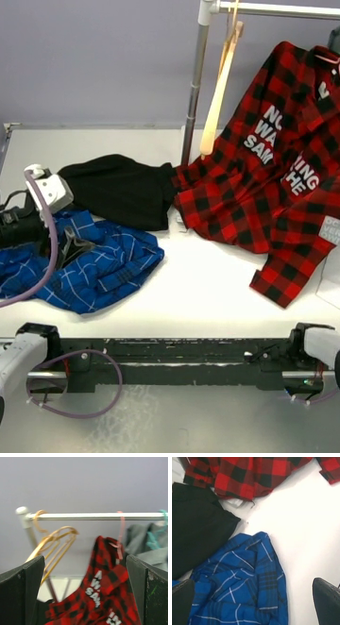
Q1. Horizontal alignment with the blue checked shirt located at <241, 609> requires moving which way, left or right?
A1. Left

